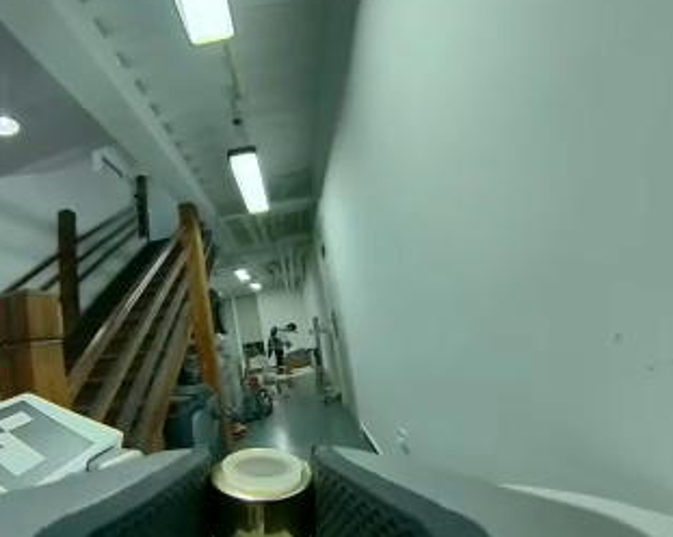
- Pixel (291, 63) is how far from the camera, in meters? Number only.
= 2.048
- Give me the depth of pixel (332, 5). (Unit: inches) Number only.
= 59.4
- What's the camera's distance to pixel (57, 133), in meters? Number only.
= 2.325
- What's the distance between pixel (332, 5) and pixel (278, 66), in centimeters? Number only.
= 65.0
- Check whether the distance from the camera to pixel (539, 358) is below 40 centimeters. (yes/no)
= No
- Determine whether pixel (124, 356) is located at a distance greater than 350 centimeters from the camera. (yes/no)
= No
